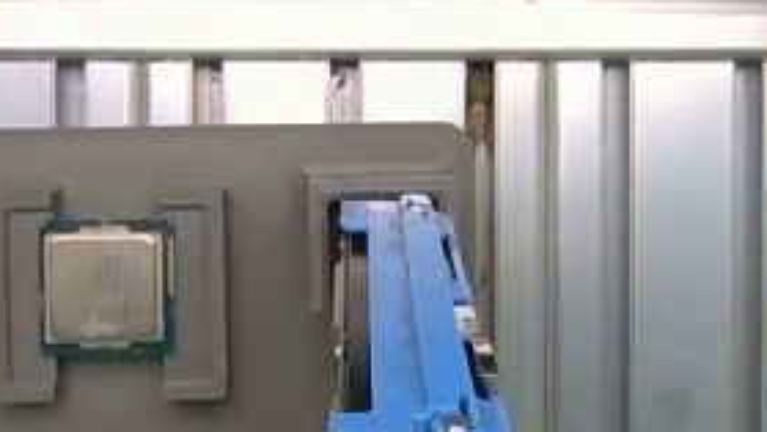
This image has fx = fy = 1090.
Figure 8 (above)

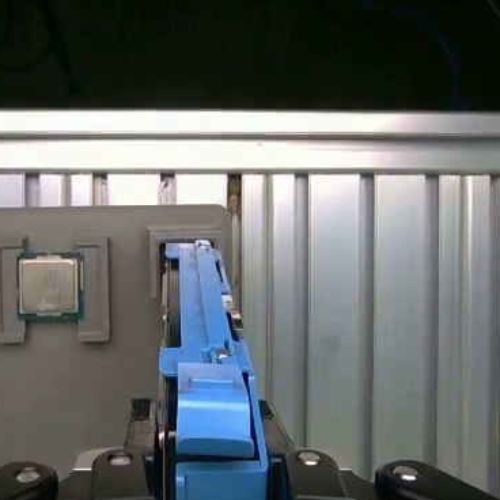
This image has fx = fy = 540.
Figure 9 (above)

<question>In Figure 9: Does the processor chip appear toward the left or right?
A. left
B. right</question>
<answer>A</answer>
